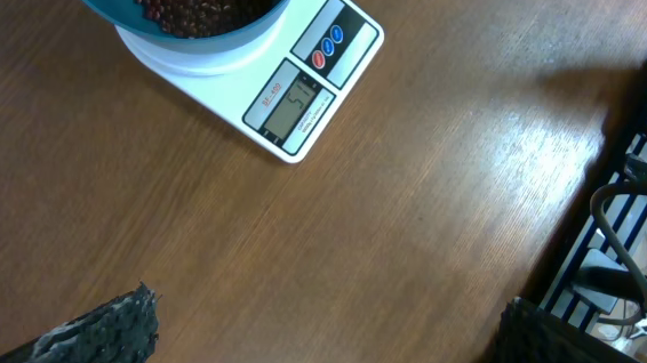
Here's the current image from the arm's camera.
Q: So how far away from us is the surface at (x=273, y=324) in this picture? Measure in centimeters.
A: 33.1
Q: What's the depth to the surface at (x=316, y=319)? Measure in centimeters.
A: 33.5
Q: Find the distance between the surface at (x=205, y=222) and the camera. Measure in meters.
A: 0.330
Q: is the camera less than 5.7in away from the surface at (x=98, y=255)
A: No.
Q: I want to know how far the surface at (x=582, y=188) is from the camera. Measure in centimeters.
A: 37.2
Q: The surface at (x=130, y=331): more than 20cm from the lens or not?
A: No.
